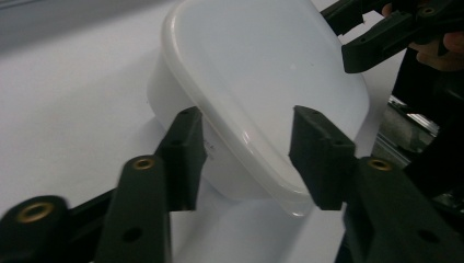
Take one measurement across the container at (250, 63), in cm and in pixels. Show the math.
True span: about 14.9 cm
Edge pixels: (156, 69), (361, 123)
Span in pixels = sqrt((361 - 156)^2 + (123 - 69)^2) = 212 px
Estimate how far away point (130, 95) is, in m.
0.177
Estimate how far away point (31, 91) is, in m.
0.154
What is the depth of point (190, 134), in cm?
8.6
